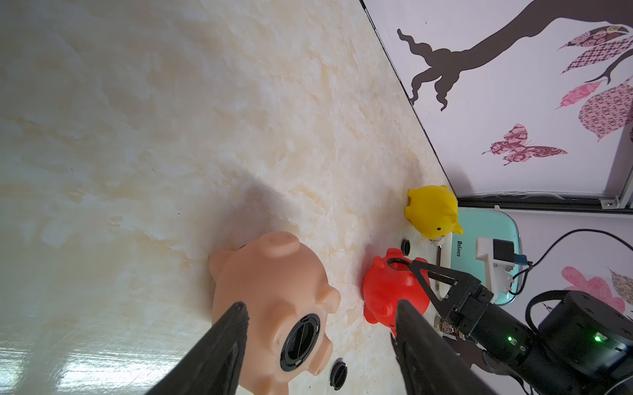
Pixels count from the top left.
[request] How far is the red piggy bank from where the fingertips are?
[reply] From the end effector fingertips to the red piggy bank it is 303 mm.
